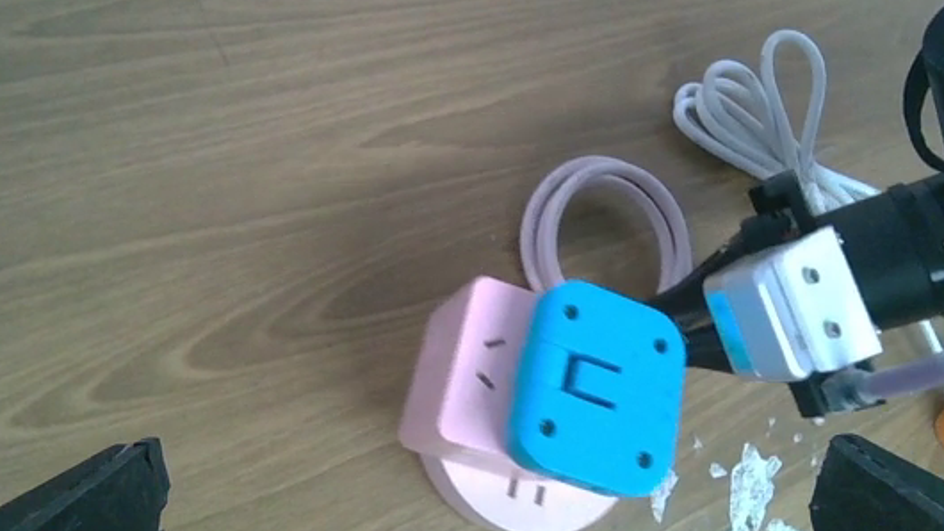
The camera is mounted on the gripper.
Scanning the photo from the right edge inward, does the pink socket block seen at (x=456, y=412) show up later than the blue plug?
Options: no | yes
yes
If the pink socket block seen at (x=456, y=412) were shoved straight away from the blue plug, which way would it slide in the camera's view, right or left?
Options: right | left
left
